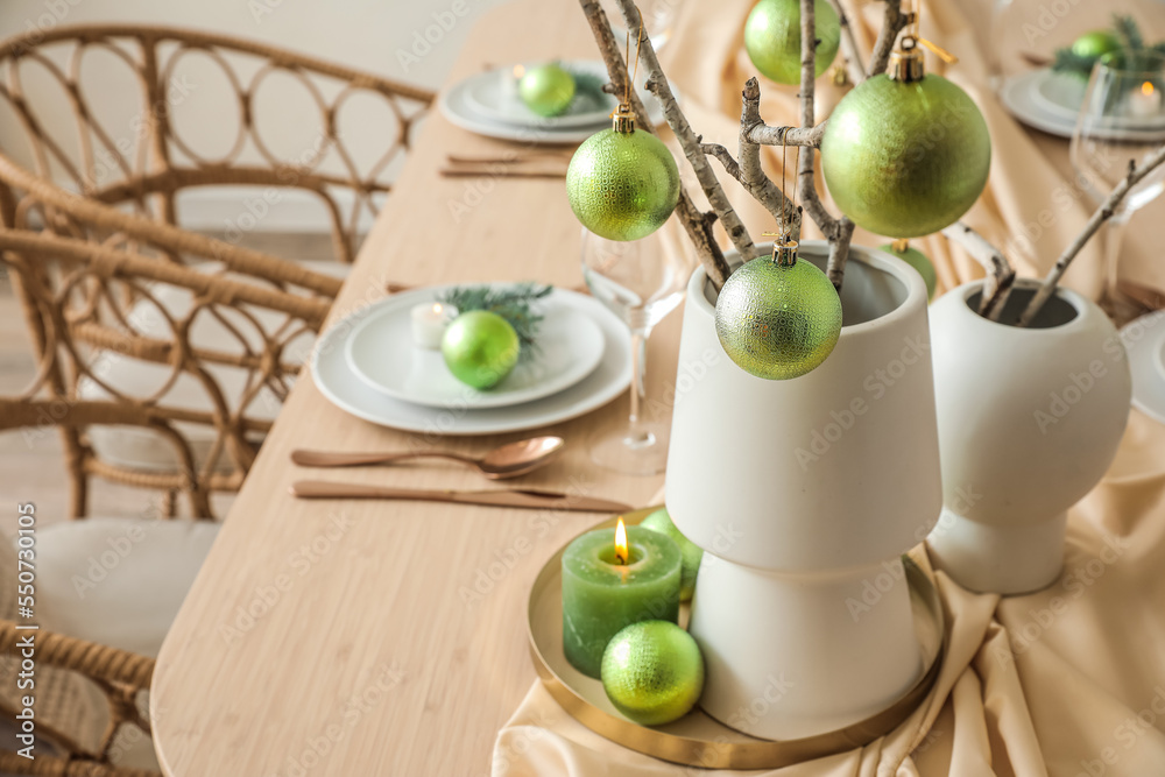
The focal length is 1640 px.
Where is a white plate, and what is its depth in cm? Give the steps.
Pixel: (465, 415)
Edge pixels: (320, 391), (630, 375)
Apparent size = √((630 − 320)² + (391 − 375)²) = 310 px
True size ≈ 24.6 cm
Depth = focal length × true size ÷ apparent size = 1640 × 24.6 ÷ 310 = 130.1 cm
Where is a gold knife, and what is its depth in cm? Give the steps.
Pixel: (461, 496)
Edge pixels: (291, 487), (632, 508)
Apparent size = √((632 − 291)² + (508 − 487)²) = 342 px
True size ≈ 24.7 cm
Depth = focal length × true size ÷ apparent size = 1640 × 24.7 ÷ 342 = 118.4 cm
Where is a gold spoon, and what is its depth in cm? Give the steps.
Pixel: (485, 465)
Edge pixels: (291, 458), (557, 453)
Apparent size = √((557 − 291)² + (458 − 453)²) = 266 px
True size ≈ 19.8 cm
Depth = focal length × true size ÷ apparent size = 1640 × 19.8 ÷ 266 = 122.1 cm
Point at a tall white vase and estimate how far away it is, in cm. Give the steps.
Pixel: (807, 507)
Edge pixels: (786, 737), (825, 245)
Apparent size = √((825 − 786)² + (737 − 245)²) = 494 px
True size ≈ 27.7 cm
Depth = focal length × true size ÷ apparent size = 1640 × 27.7 ÷ 494 = 92.0 cm
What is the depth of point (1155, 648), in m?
1.023
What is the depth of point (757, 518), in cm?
91.1
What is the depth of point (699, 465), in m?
0.924
